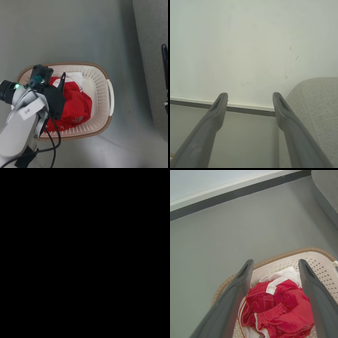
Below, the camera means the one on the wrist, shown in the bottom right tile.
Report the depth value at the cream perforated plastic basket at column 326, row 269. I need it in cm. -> Approx. 26.8 cm.
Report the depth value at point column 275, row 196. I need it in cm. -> Approx. 50.1 cm.
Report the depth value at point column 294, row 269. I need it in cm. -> Approx. 34.0 cm.
